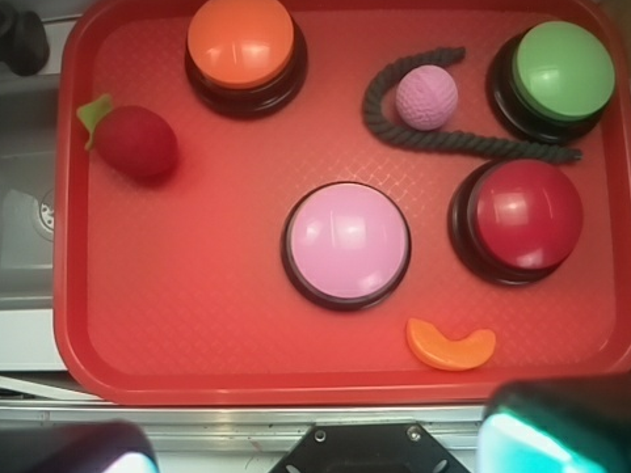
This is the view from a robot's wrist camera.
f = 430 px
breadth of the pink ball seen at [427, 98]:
41mm.
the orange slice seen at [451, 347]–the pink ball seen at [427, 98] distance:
162mm.
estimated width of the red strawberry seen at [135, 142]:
42mm.
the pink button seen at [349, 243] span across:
80mm.
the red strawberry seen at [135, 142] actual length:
74mm.
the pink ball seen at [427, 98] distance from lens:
269mm.
